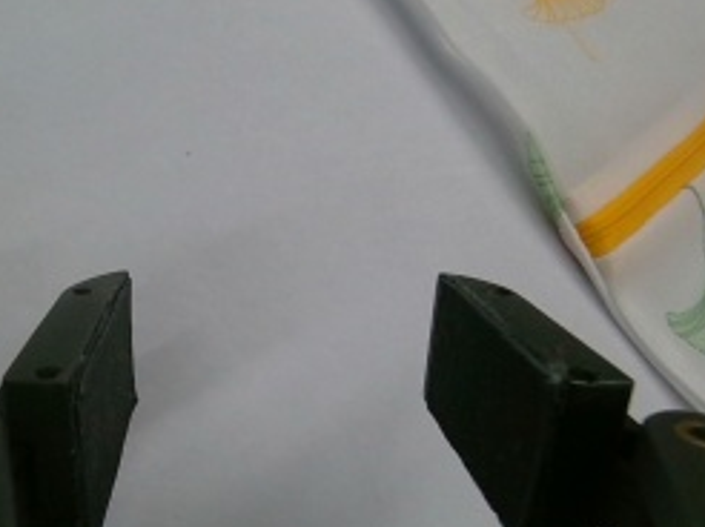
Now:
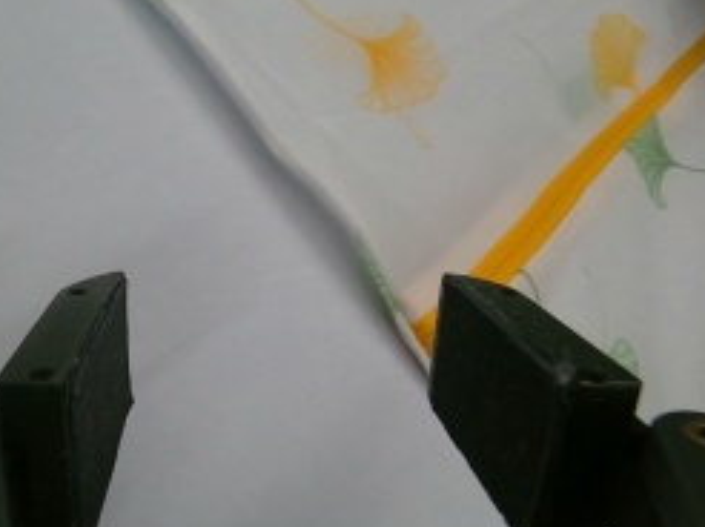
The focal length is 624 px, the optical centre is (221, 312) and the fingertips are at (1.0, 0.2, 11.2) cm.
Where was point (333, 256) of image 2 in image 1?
[495, 156]
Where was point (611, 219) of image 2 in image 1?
out of view
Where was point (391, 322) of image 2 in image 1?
[552, 223]
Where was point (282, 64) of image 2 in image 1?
out of view
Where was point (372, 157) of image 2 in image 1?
[539, 64]
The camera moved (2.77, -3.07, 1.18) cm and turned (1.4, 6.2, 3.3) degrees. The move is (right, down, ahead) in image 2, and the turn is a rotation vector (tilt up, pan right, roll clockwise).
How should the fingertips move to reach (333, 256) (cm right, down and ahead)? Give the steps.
Match in image 1: (495, 156)
Lens distortion: small
Without the rotation = (495, 156) rotated by (-1.4, -6.2, -3.3) degrees = (408, 165)
Shift in y = 165 - 256 = -91 px
Pixels from centre = 165 - 312 = -147 px
Depth = (focal length · move down - pixels from centre · move ahead) / shift = (624 · (-3.07) - (-147) · 1.18) / (-91) = (-1915.68 - (-173.46)) / (-91) = -1742.22 / (-91) = 19.1 cm
Right of the camera = (x - centre x) · depth / focal length = (333 - 221) · 19.1 / 624 = 3.4 cm
Down from the camera = (y - centre y) · depth / focal length = (256 - 312) · 19.1 / 624 = -1.7 cm
Offset = (right, down, depth) - fingertips = (3.4, -1.7, 19.1) - (1.0, 0.2, 11.2) = (2.4, -1.9, 7.9) cm
Between the fingers? no
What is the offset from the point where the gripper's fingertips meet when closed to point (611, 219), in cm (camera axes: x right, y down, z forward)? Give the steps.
Match in image 1: out of view, so can't triangulate
Depth ≈ 23.7 cm
Right of the camera ≈ 15.0 cm
Down from the camera ≈ -3.6 cm
Offset = (right, down, depth) - fingertips = (15.0, -3.6, 23.7) - (1.0, 0.2, 11.2) = (14.0, -3.8, 12.5) cm
Between the fingers? no
